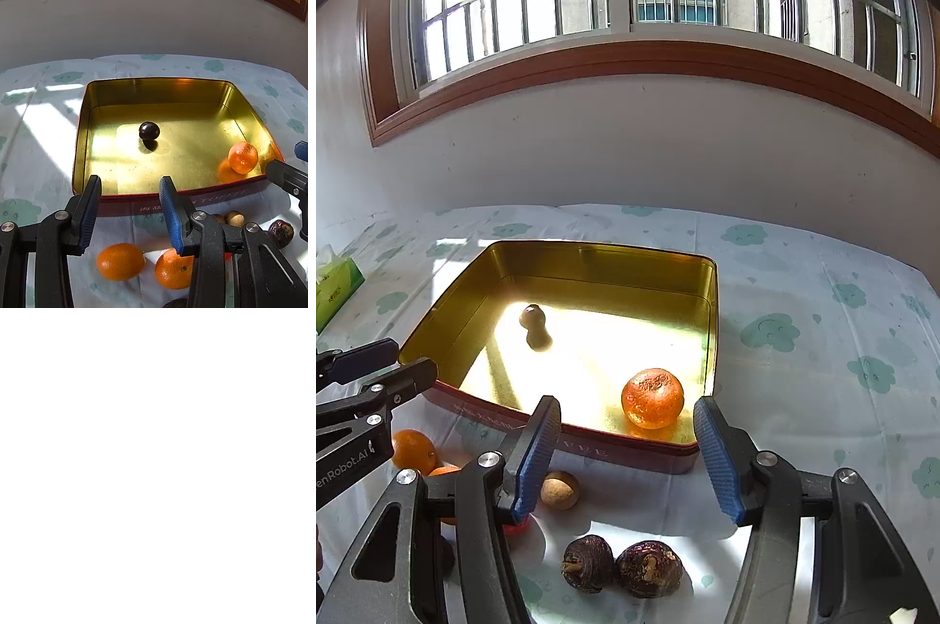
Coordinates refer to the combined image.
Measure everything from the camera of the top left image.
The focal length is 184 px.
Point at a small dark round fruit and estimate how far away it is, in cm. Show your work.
Pixel: (149, 130)
Edge pixels: (139, 131), (159, 131)
Apparent size = 159 - 139 = 20 px
True size ~ 2.6 cm
Depth = focal length * true size / apparent size = 184 * 2.6 / 20 = 23.9 cm
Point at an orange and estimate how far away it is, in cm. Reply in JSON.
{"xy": [243, 157], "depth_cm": 18.9}
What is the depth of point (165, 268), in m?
0.117
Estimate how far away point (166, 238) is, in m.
0.158
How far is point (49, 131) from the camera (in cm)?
25.6
